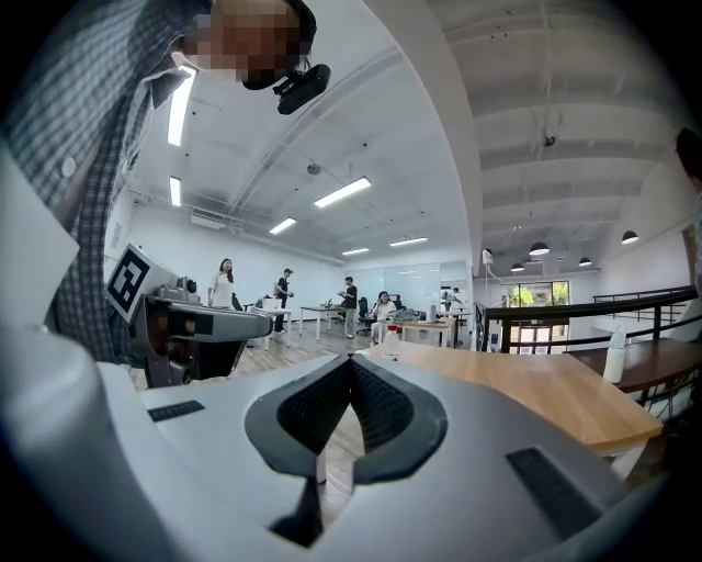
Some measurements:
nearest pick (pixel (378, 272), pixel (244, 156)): pixel (244, 156)
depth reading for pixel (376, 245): 21.2 feet
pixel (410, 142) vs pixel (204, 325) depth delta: 7.0 feet
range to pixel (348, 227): 18.9 feet
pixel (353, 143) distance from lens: 7.8 feet
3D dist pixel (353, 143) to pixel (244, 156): 6.6 feet
